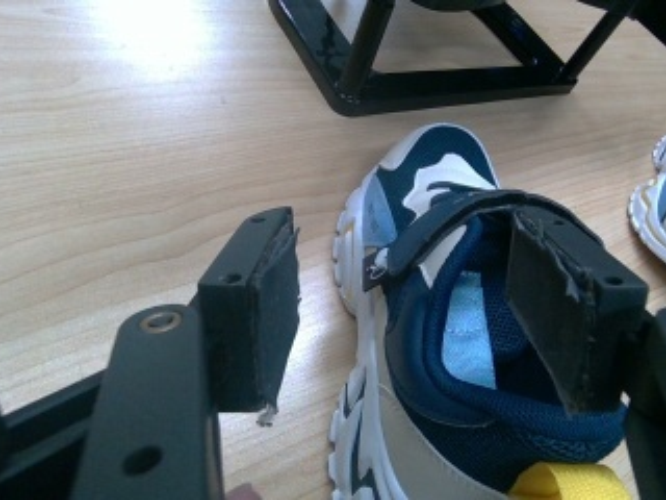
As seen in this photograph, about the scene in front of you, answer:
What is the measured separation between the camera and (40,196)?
8.65 inches

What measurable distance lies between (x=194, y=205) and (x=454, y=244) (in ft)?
0.470

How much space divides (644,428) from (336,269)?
17.7 centimetres

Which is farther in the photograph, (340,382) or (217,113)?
(217,113)

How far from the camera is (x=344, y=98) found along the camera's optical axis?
0.300 m

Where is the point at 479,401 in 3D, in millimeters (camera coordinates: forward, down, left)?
(117, 40, -39)

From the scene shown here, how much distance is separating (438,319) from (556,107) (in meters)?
0.341

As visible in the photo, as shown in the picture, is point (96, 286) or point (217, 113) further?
point (217, 113)

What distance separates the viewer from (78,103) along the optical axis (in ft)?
0.836

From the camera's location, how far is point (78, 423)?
70 millimetres

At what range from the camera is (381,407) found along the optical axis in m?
0.163

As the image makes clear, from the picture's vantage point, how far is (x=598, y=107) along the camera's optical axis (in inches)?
16.55

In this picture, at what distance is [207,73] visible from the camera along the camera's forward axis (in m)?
0.294

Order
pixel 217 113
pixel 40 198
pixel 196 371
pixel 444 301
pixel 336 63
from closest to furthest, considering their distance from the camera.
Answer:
pixel 196 371, pixel 444 301, pixel 40 198, pixel 217 113, pixel 336 63

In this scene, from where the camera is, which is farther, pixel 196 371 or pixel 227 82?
pixel 227 82

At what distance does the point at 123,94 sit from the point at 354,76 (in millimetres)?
137

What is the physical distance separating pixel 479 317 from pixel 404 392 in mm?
53

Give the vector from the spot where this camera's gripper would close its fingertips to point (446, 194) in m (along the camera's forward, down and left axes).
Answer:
(0.094, -0.020, -0.037)

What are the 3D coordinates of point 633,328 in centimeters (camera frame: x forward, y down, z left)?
(7.2, 1.3, -5.1)

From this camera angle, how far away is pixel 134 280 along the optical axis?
209mm

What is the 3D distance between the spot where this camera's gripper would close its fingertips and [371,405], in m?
0.087

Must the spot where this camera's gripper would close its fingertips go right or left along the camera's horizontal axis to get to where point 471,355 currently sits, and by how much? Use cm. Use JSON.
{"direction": "right", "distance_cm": 3.7}

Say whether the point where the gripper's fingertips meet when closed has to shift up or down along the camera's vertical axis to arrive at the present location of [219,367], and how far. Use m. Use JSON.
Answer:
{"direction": "down", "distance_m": 0.025}

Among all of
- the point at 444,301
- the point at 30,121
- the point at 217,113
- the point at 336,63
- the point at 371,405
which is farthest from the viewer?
the point at 336,63

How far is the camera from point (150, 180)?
24.0 cm

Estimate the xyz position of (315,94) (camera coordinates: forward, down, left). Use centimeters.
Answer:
(31.2, -10.6, 1.1)

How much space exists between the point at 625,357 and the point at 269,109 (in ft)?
0.852
